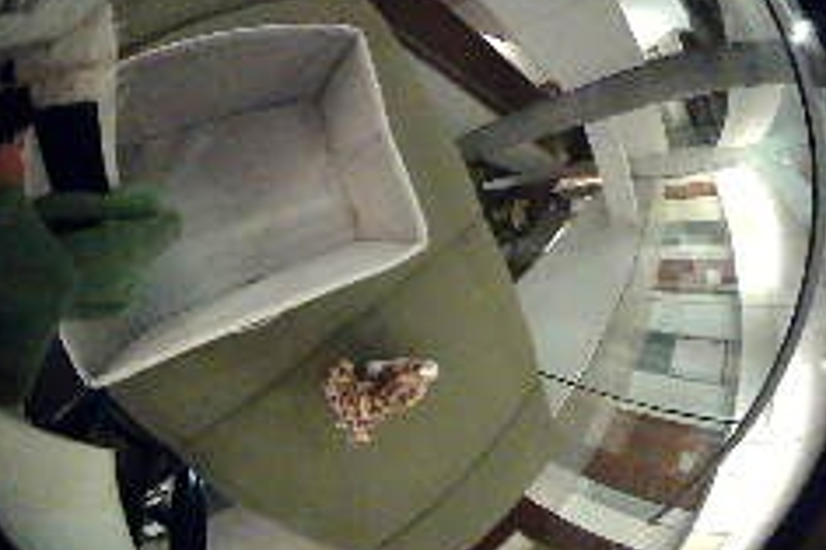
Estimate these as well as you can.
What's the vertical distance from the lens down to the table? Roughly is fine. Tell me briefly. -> It's 15 inches up.
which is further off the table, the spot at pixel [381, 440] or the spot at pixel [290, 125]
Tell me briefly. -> The spot at pixel [290, 125] is higher.
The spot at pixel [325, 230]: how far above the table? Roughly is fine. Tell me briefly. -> Its height is 1 inch.
